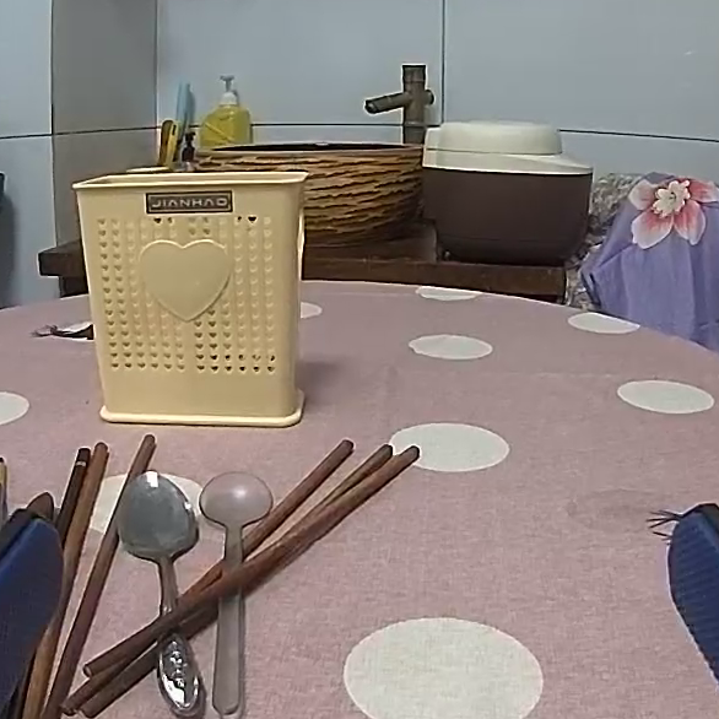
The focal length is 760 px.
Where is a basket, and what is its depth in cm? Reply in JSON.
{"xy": [188, 255], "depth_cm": 44.4}
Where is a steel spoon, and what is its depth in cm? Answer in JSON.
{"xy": [236, 499], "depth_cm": 35.7}
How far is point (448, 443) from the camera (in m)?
0.451
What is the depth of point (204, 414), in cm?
47.3
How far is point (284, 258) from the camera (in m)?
0.448
